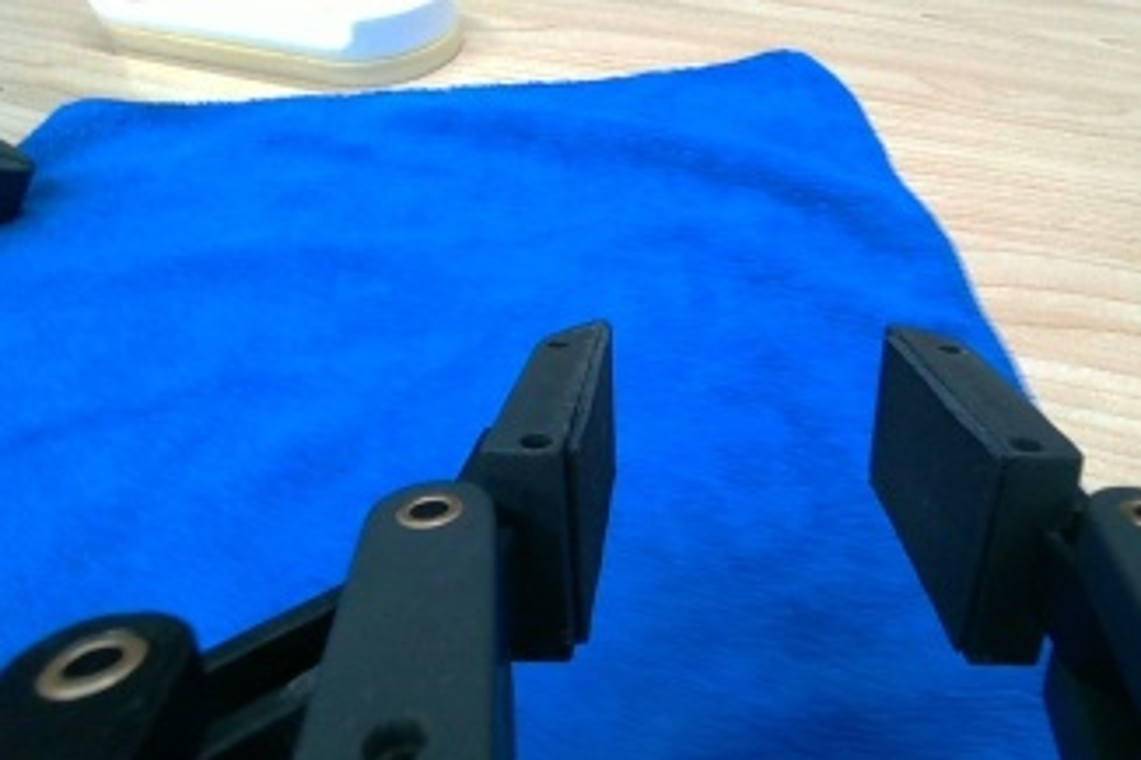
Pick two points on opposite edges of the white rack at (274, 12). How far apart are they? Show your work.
Physical span ≈ 15.5 cm
Edges: (92, 14), (456, 14)
Apparent span = 456 − 92 = 364 px
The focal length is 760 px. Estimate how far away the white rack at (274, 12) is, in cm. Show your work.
Depth = focal length × physical span / apparent span = 760 × 15.5 / 364 = 32.4 cm
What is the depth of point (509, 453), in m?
0.074
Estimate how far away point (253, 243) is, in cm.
22.6
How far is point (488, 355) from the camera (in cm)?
19.5
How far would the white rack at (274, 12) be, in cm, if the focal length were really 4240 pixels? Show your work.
Depth = focal length × physical span / apparent span = 4240 × 15.5 / 364 = 180.5 cm
